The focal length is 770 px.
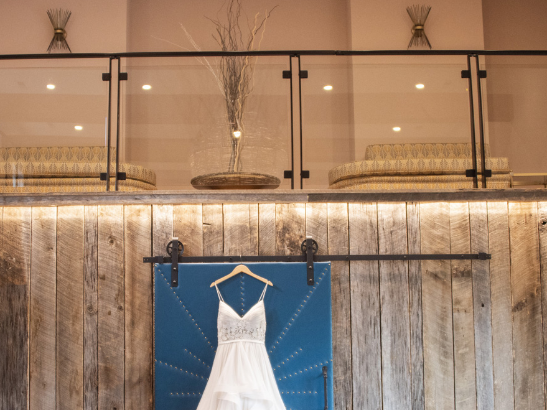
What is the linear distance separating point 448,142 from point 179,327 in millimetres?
2112

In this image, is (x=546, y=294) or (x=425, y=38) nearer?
(x=546, y=294)

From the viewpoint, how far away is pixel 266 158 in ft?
16.6

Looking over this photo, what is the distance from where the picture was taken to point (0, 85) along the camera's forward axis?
16.8 ft

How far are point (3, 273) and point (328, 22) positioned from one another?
3814 mm

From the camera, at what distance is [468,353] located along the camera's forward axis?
193 inches

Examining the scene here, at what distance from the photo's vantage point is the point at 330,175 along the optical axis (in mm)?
5100

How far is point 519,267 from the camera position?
16.5 feet

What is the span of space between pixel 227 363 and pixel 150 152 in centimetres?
148

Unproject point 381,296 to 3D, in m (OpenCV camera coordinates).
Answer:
(0.69, 0.59, 4.93)

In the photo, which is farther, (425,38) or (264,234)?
(425,38)

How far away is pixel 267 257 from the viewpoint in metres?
4.87

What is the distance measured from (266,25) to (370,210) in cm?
273

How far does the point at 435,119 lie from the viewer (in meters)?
5.19

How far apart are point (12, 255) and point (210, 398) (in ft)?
5.26

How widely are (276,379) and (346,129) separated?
168 centimetres

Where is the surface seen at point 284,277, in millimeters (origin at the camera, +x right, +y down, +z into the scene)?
(64, 459, 4857)

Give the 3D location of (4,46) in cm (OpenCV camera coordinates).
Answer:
(-235, -137, 673)

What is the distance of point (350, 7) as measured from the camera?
697cm

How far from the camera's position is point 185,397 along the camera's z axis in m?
4.65

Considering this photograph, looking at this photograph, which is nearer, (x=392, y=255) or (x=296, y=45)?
(x=392, y=255)
